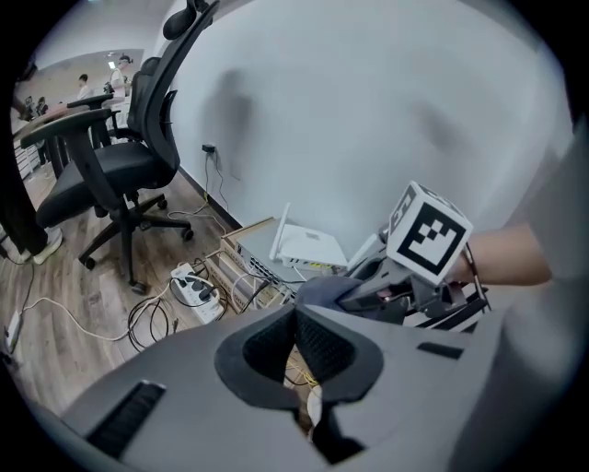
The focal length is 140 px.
The point at 227,195 farther than the point at 299,116 by? Give it in cm. Number only.
=> 37.1
Compute the depth difference, the point at 205,124 minus the point at 398,322. Give it in cm. Number only.
=> 39.8
From the camera, how far is the point at 223,144? Give it in cm. Number only.
=> 60.8
Looking at this photo, would you say the point at 318,347 is nearer to the camera than the point at 234,217?
=> yep
If you stretched a string from the point at 223,144 straight to the point at 227,195, how long would it be? Give it in cm. Number only.
=> 28.5
